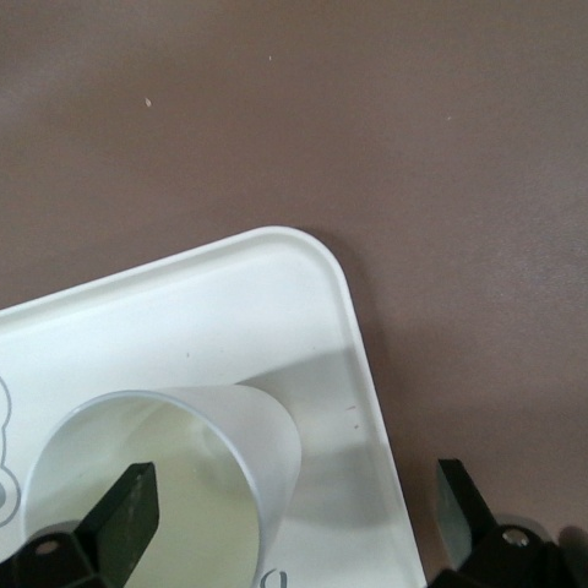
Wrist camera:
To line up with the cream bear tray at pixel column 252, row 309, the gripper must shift left.
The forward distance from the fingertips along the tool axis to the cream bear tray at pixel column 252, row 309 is 5.9 cm.
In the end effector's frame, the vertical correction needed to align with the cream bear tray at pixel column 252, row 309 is 4.7 cm up.
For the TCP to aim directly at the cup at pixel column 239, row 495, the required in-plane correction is 2.8 cm left and 3.5 cm down.
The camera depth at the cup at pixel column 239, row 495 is 21.1 cm.
